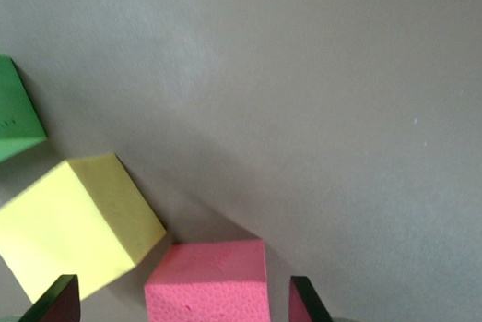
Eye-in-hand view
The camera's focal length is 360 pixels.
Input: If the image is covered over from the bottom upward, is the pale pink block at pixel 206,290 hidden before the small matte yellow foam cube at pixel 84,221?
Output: Yes.
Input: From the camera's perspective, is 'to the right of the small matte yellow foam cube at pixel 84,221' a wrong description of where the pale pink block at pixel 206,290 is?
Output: No.
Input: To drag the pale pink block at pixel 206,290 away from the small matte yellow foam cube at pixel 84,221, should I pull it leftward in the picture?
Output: No.
